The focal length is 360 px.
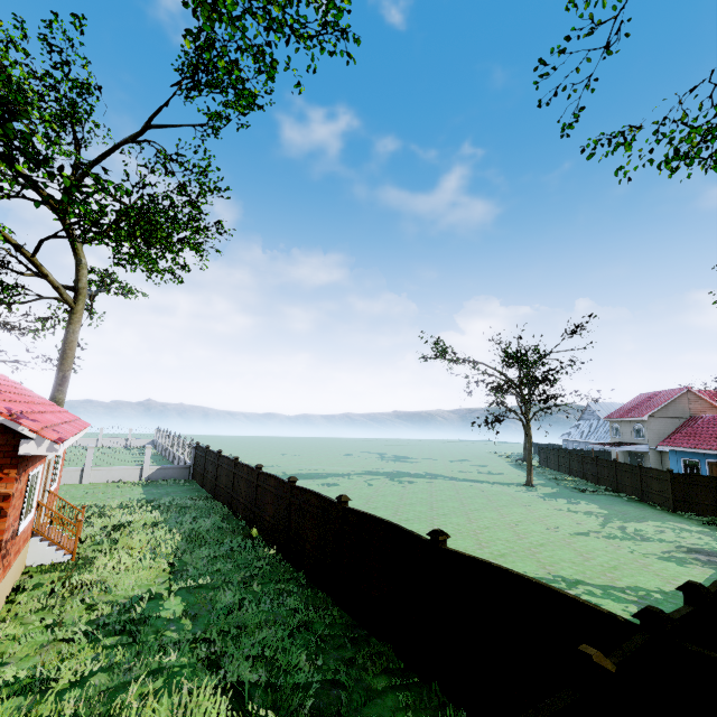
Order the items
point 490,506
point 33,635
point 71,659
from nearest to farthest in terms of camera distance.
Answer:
point 71,659 → point 33,635 → point 490,506

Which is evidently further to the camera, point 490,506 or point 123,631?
point 490,506

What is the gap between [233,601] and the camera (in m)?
8.55

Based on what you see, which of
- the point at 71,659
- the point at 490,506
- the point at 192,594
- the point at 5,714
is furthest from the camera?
the point at 490,506

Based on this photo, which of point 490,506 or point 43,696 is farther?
point 490,506

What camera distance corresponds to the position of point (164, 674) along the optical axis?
6.16 metres

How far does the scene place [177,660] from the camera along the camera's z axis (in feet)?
21.2

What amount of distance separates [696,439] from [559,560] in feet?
76.6

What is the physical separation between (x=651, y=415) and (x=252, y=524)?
41.7 m

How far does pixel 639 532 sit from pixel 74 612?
70.3 feet

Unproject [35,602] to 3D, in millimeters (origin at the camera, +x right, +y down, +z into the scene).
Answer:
(-7220, 5443, 8008)

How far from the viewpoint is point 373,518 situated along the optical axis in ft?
26.4

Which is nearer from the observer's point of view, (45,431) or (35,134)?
(45,431)

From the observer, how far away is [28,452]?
7.26 metres

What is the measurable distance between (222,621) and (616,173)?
42.8 ft

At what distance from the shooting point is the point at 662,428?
36875 millimetres

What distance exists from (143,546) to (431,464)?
37452 millimetres

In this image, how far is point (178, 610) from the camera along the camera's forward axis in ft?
27.2

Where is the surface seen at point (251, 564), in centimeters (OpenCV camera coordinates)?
(-331, 635, 1108)

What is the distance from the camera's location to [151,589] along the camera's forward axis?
888 cm

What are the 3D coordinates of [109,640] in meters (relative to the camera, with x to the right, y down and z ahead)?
(-4.92, 5.57, 7.08)

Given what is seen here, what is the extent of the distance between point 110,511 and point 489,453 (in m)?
63.6

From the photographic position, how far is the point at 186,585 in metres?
9.50
